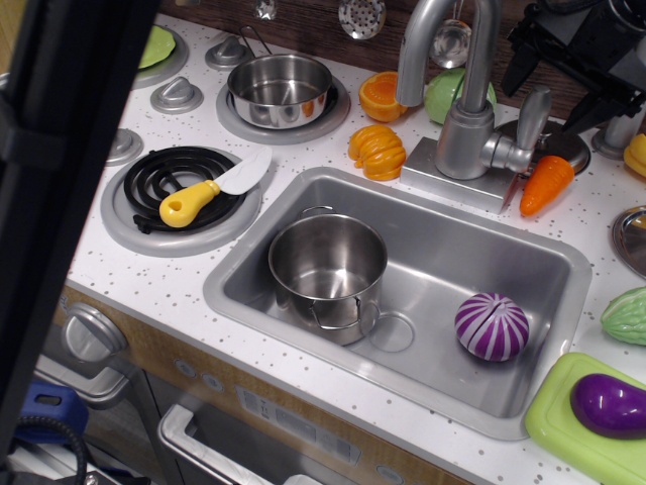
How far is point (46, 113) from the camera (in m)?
0.129
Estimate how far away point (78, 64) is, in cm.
12.7
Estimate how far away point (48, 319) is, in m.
0.161
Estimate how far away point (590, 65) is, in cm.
39.3
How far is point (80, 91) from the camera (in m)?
0.131
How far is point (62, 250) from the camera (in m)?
0.151
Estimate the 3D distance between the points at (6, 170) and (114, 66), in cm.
3.3
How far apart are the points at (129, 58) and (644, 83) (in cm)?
36.8
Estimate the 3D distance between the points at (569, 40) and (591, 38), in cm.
1.8
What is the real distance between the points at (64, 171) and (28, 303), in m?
0.038
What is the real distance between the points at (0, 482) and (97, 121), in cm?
11.7
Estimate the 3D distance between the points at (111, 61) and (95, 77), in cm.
0.5
